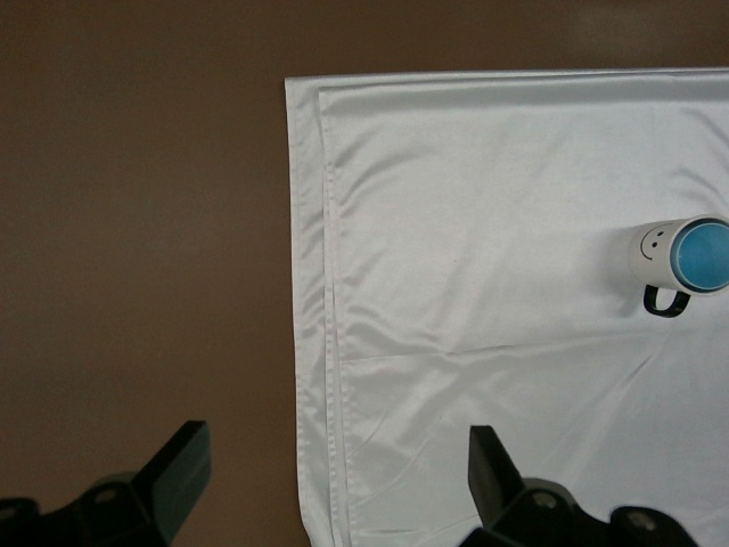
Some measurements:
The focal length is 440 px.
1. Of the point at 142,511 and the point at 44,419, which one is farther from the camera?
point at 44,419
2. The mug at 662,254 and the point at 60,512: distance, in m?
0.591
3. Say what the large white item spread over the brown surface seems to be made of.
It seems to be made of a smooth, slightly shiny fabric.
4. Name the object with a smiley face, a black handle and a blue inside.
A mug
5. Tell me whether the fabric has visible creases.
Yes, the fabric has visible creases.
